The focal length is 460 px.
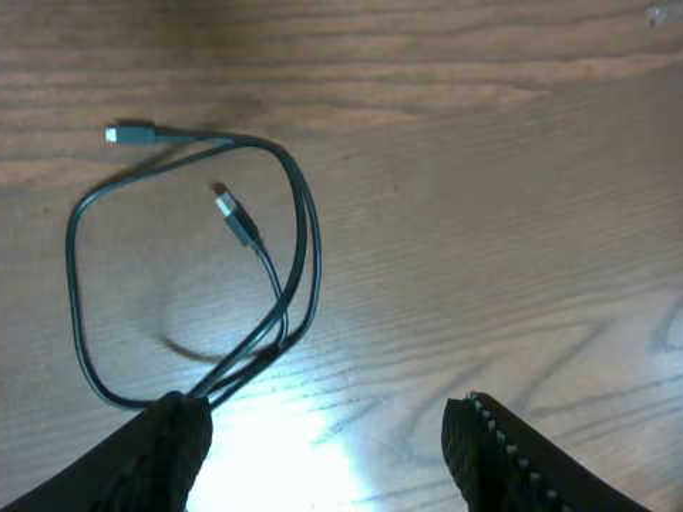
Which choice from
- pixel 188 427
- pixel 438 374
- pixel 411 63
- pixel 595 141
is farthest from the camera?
pixel 595 141

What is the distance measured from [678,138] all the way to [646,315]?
144 millimetres

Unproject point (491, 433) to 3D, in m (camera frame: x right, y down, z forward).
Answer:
(0.027, 0.032, 0.084)

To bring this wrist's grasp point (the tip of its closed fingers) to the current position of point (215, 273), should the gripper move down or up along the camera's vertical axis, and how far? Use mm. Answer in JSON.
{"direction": "up", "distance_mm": 23}

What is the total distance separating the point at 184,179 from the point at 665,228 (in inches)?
14.64

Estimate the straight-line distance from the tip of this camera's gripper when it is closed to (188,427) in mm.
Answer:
29

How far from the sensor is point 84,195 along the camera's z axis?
0.260 metres

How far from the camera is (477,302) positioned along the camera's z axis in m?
0.335

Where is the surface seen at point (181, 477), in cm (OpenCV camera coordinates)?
(-3.2, 4.4, 9.1)

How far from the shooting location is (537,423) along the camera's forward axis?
358mm

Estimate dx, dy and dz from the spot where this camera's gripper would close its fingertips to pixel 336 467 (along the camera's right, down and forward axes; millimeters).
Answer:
(0, 111, 220)

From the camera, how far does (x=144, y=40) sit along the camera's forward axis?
263mm

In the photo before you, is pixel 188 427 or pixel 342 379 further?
pixel 342 379

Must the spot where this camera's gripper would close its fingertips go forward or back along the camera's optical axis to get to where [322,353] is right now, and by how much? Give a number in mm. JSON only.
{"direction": "forward", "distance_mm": 211}

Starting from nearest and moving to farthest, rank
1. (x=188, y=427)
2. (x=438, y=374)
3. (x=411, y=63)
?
(x=188, y=427) → (x=411, y=63) → (x=438, y=374)

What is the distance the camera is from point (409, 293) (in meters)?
0.320

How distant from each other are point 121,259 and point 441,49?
0.812ft

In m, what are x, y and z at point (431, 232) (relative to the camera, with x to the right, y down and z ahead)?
(0.062, -0.016, 0.321)

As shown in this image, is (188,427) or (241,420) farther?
(241,420)

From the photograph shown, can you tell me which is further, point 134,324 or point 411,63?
point 411,63

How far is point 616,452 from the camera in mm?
381

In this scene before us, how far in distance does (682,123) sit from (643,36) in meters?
0.076

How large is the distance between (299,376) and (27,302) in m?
0.166

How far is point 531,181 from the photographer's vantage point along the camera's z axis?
1.117 ft

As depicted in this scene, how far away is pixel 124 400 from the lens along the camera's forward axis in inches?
10.78

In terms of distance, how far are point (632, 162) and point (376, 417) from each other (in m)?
0.278

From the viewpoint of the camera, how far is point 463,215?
1.073 ft
